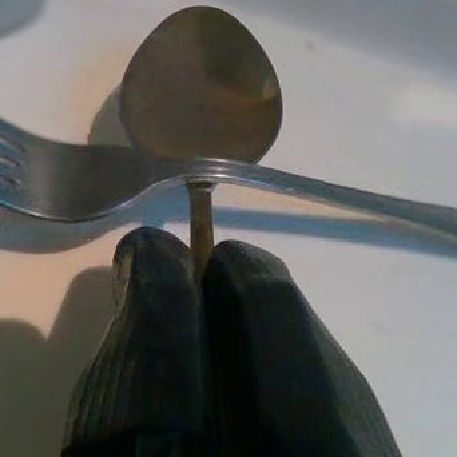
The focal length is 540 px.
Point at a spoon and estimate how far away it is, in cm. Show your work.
Pixel: (202, 86)
Endpoints: (121, 79), (280, 87)
Apparent size = √((280 - 121)² + (87 - 79)²) = 159 px
Physical size ≈ 4.2 cm
Distance from the camera = focal length × physical size / apparent size = 540 × 4.2 / 159 = 14.3 cm
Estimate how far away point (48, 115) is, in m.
0.171
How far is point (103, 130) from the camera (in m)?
0.164
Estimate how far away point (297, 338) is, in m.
0.068
